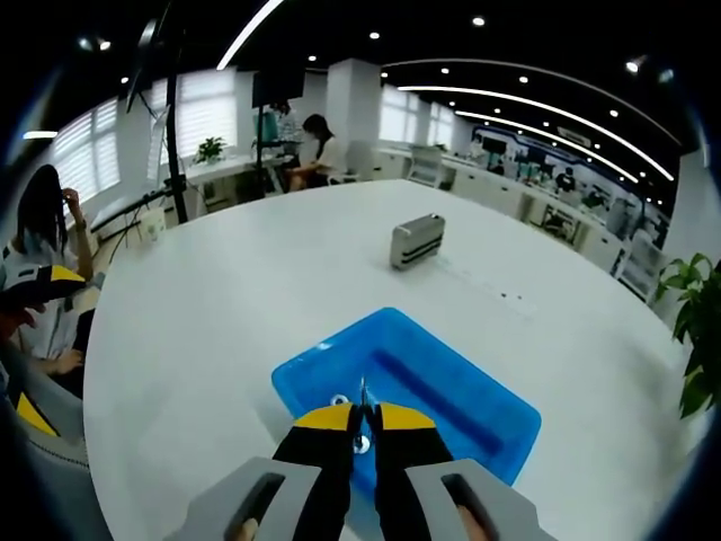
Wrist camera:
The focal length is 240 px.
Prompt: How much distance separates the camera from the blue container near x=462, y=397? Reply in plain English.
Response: The blue container near x=462, y=397 appears at a camera distance of 0.172 m.

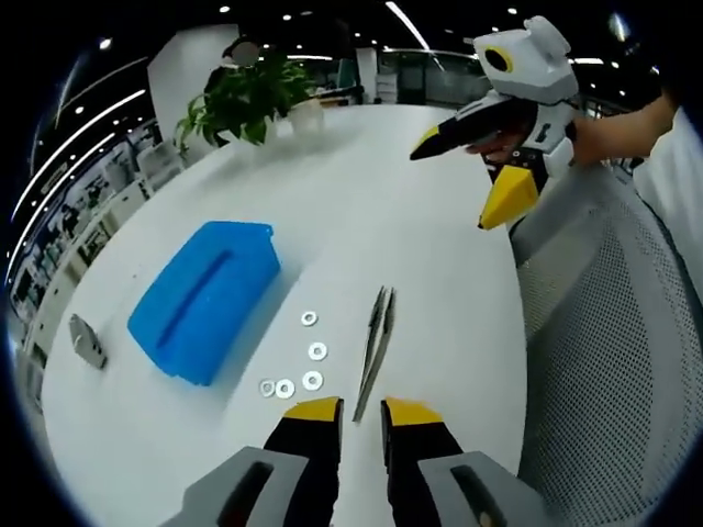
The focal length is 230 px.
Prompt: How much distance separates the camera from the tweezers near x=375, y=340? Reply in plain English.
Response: The tweezers near x=375, y=340 appears at a camera distance of 0.186 m.

